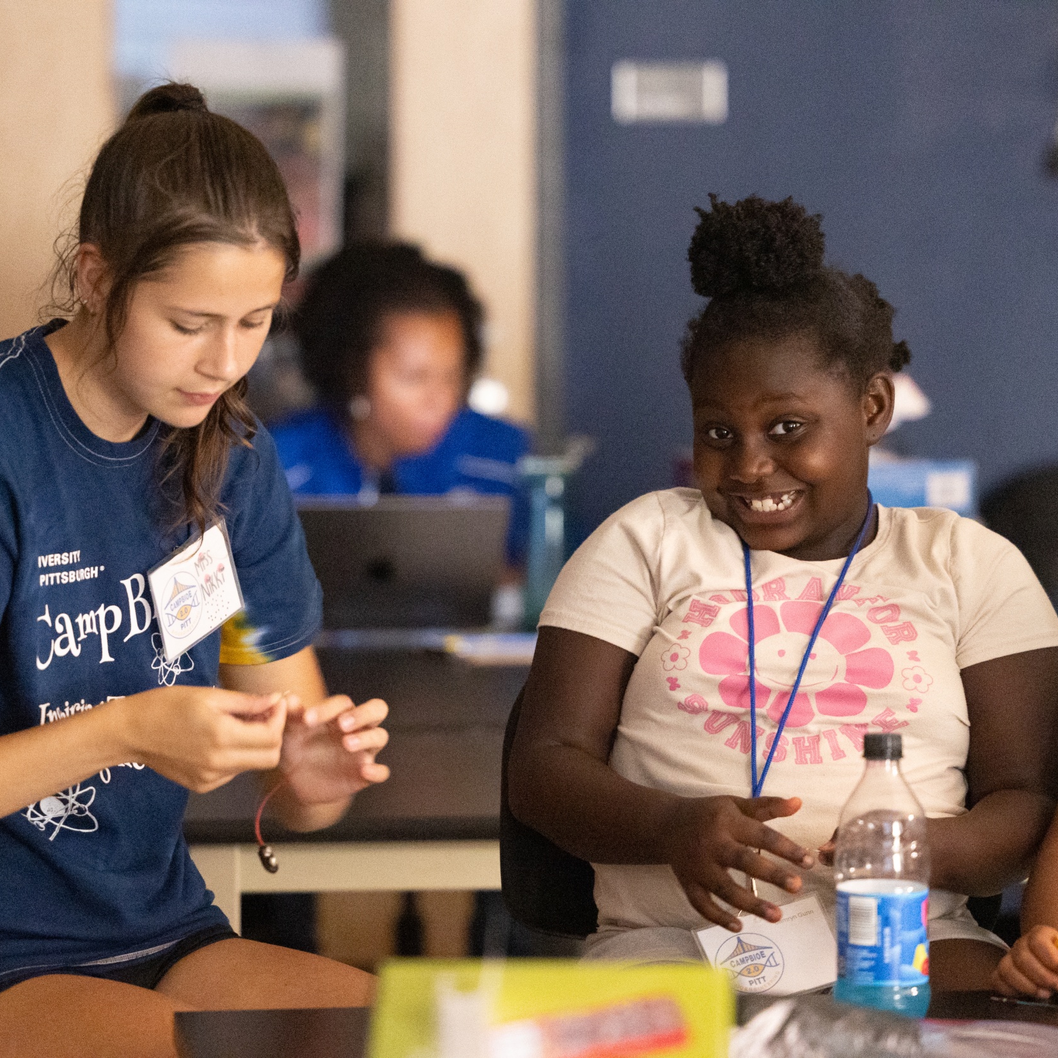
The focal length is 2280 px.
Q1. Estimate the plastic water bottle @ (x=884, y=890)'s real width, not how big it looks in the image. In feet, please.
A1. 0.2 ft.

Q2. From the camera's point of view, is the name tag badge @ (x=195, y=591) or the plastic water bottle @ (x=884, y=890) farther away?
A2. The name tag badge.

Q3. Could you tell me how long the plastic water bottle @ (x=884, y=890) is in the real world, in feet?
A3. 0.7 ft.

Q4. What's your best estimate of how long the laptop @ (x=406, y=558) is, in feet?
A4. 0.9 ft.

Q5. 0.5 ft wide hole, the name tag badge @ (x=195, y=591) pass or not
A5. Yes.

